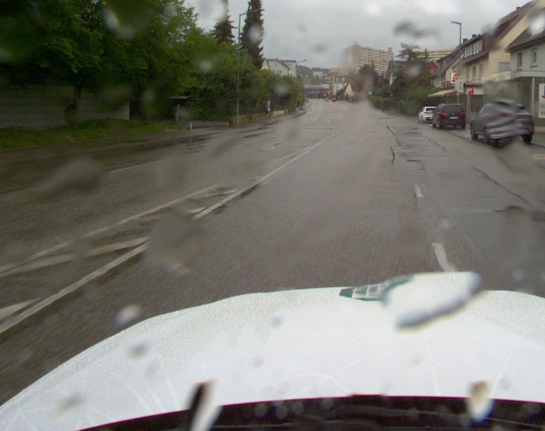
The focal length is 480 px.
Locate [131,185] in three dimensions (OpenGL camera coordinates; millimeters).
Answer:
(-2678, 656, -10368)

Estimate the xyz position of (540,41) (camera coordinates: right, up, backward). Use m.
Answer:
(17.68, 10.97, -27.62)

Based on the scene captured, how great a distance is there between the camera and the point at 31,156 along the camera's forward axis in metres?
15.6

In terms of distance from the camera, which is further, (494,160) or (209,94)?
(209,94)

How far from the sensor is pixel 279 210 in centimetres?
749

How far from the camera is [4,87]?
2127cm

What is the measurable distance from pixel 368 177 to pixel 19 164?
957 cm

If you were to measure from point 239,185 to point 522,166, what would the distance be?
7.07m

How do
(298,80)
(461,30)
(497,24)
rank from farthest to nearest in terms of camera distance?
(298,80), (497,24), (461,30)

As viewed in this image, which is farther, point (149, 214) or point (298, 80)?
point (298, 80)

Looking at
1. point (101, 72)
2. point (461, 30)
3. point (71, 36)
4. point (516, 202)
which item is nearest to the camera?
point (516, 202)

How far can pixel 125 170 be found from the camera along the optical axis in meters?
12.9

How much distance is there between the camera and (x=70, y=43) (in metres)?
18.3

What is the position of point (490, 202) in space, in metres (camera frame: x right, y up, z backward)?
(3.47, 0.13, -7.25)

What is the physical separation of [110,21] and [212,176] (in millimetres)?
11326

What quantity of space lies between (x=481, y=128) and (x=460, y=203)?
42.0ft

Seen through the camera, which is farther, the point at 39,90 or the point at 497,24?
the point at 497,24

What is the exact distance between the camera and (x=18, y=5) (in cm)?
1618

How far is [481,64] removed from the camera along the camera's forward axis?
42.1 metres

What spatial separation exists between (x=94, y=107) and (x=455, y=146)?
1910 centimetres

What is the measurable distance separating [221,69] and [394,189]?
94.9 ft

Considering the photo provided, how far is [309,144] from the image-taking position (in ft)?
63.6

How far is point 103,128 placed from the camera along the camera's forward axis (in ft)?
78.7
